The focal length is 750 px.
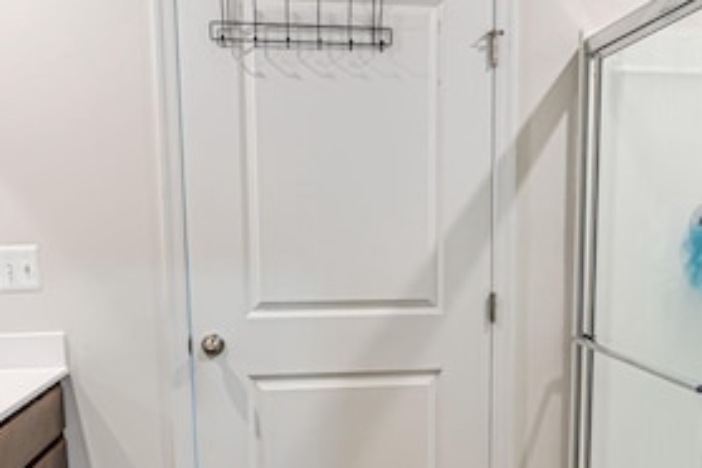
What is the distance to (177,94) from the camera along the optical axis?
2.17 m

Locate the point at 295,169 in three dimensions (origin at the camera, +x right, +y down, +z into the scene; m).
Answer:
(-0.15, -0.17, 2.20)

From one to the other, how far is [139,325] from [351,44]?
1.00 m

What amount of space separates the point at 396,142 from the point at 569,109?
54cm

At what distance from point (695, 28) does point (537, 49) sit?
1.76 ft

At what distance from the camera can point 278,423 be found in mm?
2205

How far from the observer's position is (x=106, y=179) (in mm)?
2165

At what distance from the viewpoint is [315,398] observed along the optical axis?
2.22 m

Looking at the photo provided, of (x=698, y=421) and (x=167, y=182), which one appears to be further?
(x=167, y=182)

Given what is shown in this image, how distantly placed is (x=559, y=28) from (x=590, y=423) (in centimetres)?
119

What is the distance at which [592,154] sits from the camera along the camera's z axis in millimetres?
2256

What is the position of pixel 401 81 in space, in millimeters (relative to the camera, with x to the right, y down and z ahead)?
(151, -423, 2228)

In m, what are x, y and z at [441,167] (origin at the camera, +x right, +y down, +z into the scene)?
(0.27, -0.19, 2.24)

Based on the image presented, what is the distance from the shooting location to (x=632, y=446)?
205 cm

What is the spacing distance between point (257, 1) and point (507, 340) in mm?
1202

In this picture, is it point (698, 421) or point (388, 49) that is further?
point (388, 49)

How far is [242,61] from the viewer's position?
7.19 ft

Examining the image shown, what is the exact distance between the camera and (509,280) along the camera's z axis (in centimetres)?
226

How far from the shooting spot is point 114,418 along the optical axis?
7.11 feet

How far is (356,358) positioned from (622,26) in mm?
1179

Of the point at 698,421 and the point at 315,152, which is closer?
the point at 698,421
